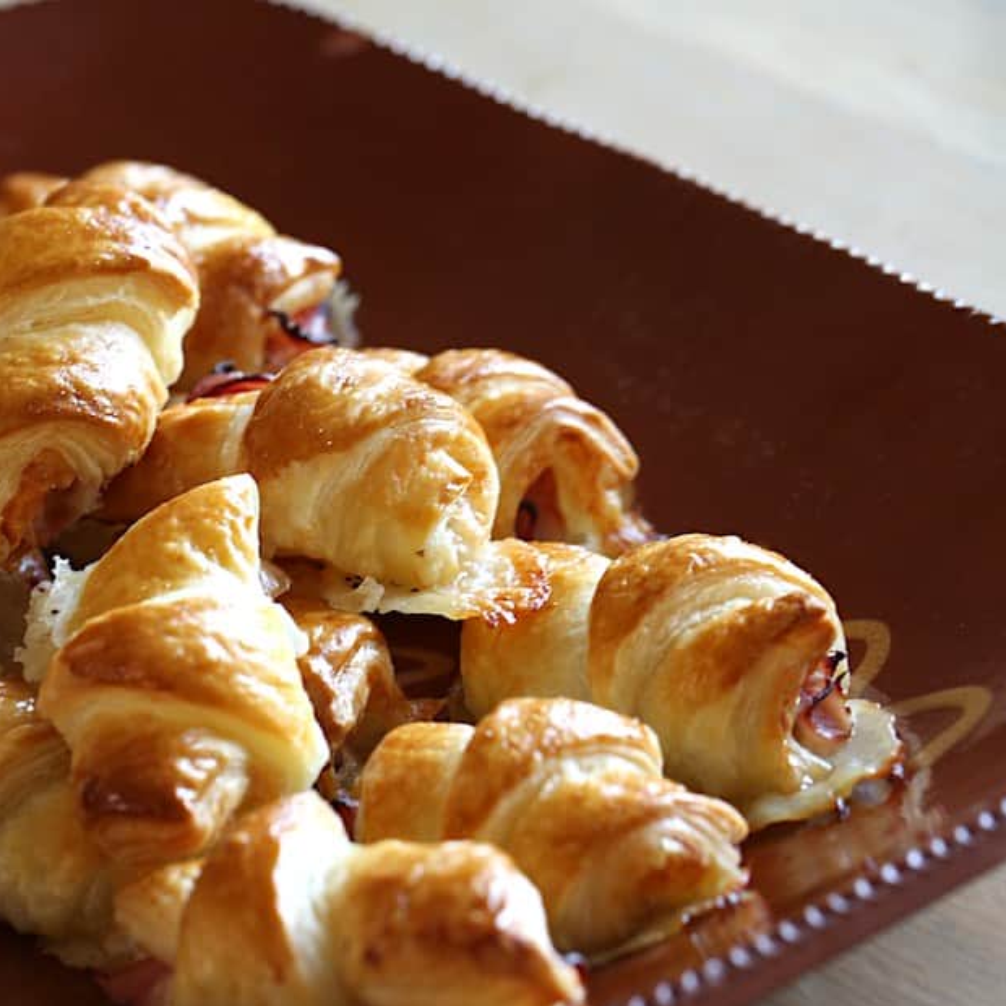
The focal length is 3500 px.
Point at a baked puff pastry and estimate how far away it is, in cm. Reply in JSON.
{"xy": [341, 950], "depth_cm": 58.6}
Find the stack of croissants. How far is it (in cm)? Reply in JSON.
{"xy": [197, 620], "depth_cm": 62.2}
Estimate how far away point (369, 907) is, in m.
0.58
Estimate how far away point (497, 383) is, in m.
0.71
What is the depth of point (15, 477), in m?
0.67
